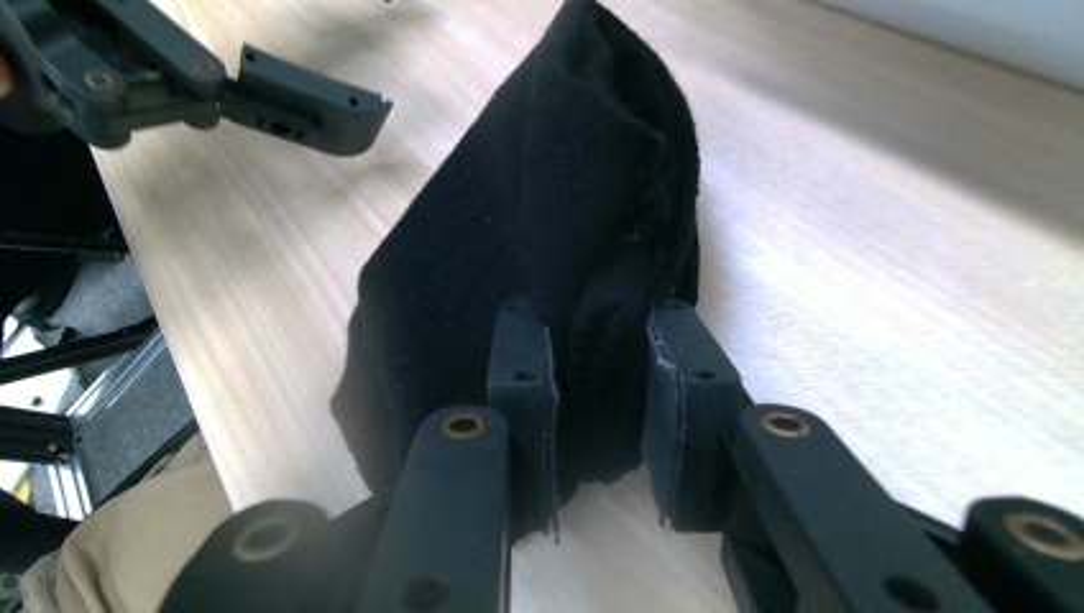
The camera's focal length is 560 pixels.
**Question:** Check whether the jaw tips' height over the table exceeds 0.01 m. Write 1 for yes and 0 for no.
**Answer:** 1

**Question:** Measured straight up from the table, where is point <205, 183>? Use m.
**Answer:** 0.000

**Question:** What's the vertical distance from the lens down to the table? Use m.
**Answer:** 0.124

